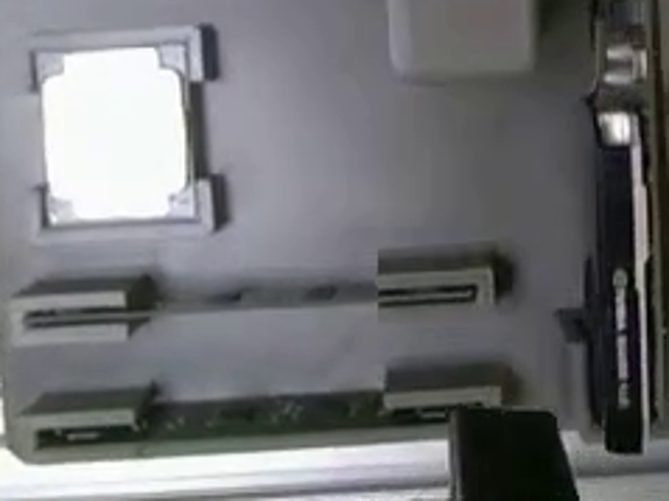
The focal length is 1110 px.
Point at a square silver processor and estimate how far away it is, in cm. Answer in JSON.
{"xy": [121, 135], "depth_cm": 33.6}
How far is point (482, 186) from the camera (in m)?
0.35
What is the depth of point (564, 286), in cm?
35.0
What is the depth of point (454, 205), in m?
0.35
